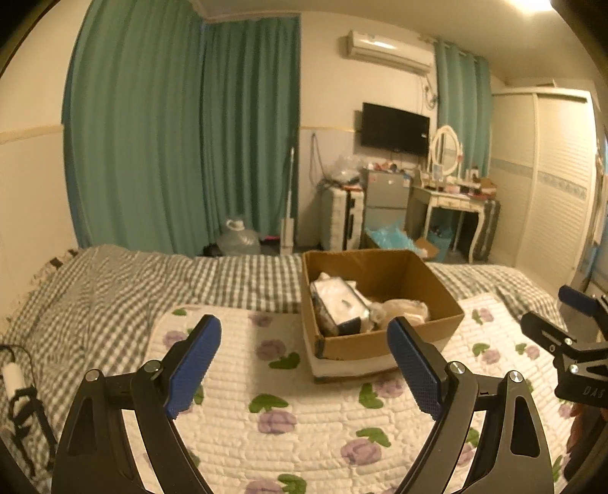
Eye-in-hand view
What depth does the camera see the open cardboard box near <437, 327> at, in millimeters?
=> Close to 264 mm.
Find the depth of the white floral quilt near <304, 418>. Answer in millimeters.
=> Around 252 mm.
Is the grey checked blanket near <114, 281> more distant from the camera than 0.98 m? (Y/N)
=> N
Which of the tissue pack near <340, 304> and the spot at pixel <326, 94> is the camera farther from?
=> the spot at pixel <326, 94>
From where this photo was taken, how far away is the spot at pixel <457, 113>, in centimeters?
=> 174.2 cm.
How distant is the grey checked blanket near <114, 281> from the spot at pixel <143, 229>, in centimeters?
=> Straight line: 87.6 cm.
